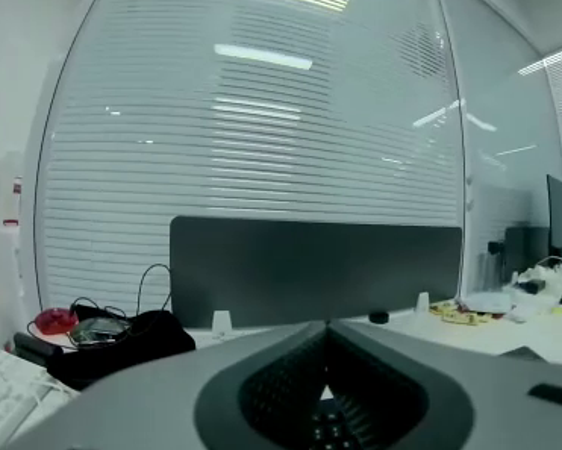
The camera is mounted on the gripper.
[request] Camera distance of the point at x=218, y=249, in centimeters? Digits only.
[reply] 46.5
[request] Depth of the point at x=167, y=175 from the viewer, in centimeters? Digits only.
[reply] 47.1
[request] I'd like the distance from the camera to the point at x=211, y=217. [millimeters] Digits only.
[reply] 461
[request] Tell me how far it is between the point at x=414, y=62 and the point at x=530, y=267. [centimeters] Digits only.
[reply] 102.0
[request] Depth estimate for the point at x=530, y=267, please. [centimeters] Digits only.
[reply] 65.2
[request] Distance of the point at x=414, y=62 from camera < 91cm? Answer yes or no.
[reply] Yes
